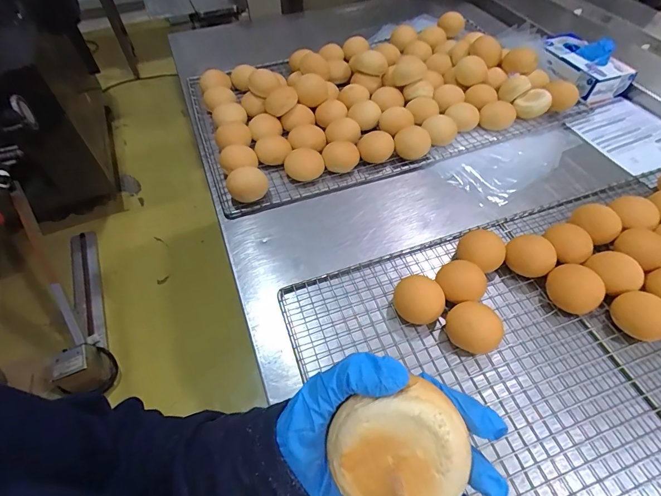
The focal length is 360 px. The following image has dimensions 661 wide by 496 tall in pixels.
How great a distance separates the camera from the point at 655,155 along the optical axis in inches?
30.11

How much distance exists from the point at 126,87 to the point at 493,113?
8.093 ft

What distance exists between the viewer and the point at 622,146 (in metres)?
0.79

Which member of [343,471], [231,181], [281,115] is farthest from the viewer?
[281,115]

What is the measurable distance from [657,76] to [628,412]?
96.5 cm

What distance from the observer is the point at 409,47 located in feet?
3.26

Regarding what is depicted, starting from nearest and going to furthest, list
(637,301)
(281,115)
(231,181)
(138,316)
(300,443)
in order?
1. (300,443)
2. (637,301)
3. (231,181)
4. (281,115)
5. (138,316)

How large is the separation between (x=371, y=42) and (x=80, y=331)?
140.6cm

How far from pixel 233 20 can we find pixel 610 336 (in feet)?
4.71

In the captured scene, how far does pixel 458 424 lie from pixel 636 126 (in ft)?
3.19

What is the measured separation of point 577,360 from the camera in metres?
0.53

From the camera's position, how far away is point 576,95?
83.1cm

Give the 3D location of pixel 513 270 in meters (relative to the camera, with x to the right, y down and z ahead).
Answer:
(0.308, 0.037, 0.614)

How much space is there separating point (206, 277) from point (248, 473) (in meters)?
1.66

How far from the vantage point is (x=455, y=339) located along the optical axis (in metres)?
0.54

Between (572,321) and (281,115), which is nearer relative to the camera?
(572,321)

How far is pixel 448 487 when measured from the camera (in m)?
0.19

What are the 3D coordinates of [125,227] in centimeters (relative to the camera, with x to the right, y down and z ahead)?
(-105.0, -10.7, 186.3)

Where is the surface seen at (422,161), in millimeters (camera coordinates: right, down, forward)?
(195, -182, 770)

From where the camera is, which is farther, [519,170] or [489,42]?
[489,42]

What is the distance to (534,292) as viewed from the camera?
23.38 inches

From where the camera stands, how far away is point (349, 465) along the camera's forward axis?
194 mm

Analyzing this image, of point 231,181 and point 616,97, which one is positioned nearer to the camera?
point 231,181
